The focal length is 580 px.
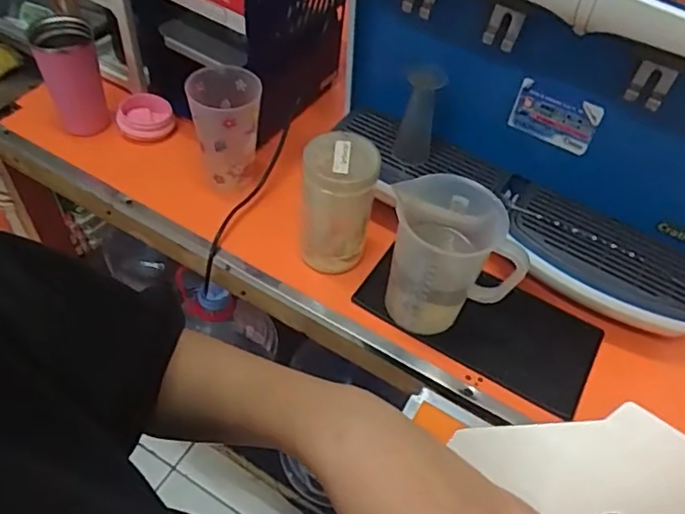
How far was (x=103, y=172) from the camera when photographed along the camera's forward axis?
0.838 m

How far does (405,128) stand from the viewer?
30.14 inches

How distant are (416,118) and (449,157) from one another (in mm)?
93

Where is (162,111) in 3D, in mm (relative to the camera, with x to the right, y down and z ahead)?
(-276, -222, 888)

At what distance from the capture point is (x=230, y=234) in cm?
78.9

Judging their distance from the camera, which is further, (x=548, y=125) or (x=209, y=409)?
(x=548, y=125)

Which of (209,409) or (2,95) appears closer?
(209,409)

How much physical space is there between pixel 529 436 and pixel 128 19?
81.1 centimetres

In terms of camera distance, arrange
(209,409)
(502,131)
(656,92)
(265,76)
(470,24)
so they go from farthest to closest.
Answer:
1. (265,76)
2. (502,131)
3. (470,24)
4. (656,92)
5. (209,409)

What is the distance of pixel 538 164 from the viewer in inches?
30.61

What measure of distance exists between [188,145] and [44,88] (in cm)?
23.8

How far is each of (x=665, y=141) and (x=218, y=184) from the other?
55.9 cm

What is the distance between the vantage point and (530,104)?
71.2cm

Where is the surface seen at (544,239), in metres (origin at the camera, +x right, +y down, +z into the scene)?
(0.255, -0.023, 0.733)

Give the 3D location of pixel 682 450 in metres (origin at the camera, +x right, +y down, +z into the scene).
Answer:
(0.170, 0.097, 0.289)

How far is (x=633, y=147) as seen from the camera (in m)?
0.688

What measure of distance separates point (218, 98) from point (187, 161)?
12.1 cm

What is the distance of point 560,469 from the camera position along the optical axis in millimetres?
293

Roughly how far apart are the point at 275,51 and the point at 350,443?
66.5 cm

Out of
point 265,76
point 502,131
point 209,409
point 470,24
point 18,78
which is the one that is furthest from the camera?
point 18,78

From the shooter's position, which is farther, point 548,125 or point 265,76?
point 265,76

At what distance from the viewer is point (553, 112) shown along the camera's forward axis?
701 mm

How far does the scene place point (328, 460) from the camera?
0.264 meters
